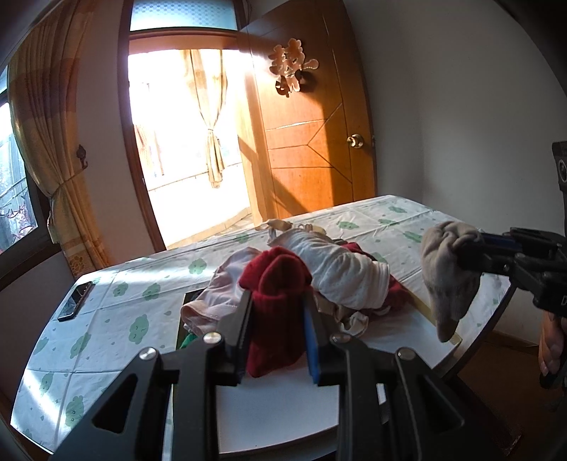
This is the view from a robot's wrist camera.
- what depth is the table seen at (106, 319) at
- 310mm
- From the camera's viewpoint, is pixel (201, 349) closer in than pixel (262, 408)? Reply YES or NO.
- YES
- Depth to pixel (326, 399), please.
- 171mm
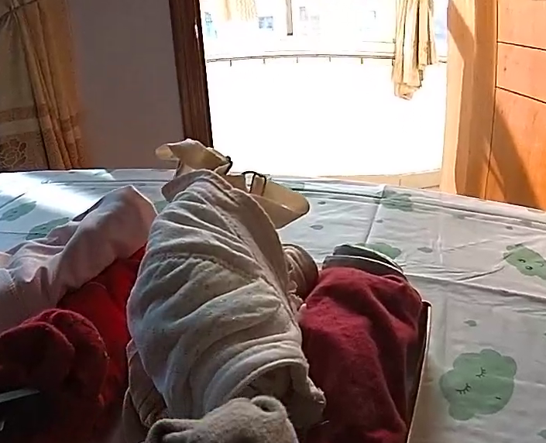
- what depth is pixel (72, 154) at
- 1134mm
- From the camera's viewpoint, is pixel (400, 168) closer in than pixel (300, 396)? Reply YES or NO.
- NO
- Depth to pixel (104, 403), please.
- 164mm
